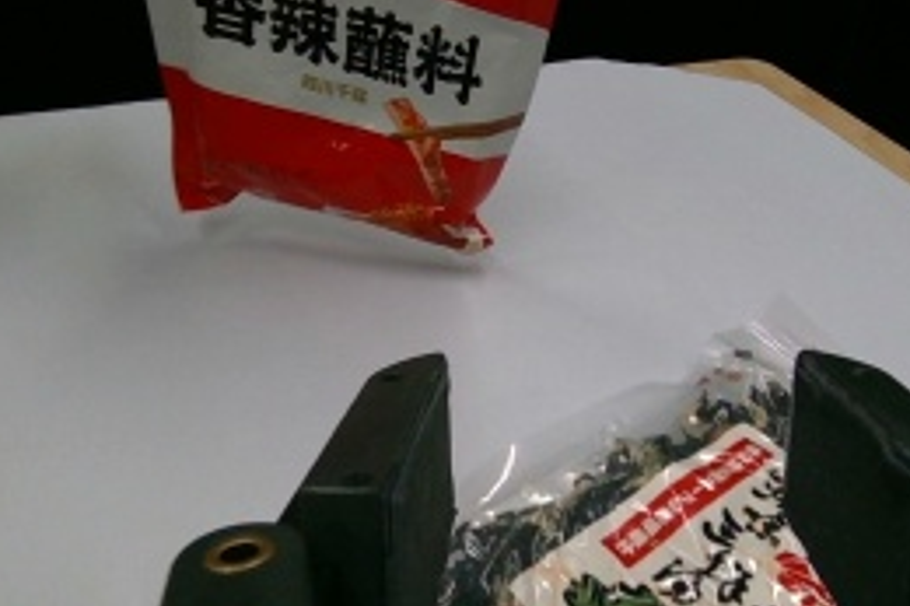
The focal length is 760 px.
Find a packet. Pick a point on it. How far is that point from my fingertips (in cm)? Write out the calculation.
Where the fingertips would meet: at (616, 402), depth ≈ 11.2 cm
Packet: at (351, 47), depth ≈ 28.1 cm
Forward = object depth - fingertip depth = 28.1 - 11.2 = 16.9 cm
Right of the fingertips ≈ -8.4 cm
Down from the fingertips ≈ -12.1 cm
Distance = √(forward² + right² + down²) = √(16.9² + (-8.4)² + (-12.1)²) = 22.4 cm
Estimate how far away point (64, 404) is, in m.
0.280
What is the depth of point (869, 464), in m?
0.079
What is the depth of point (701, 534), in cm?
24.7
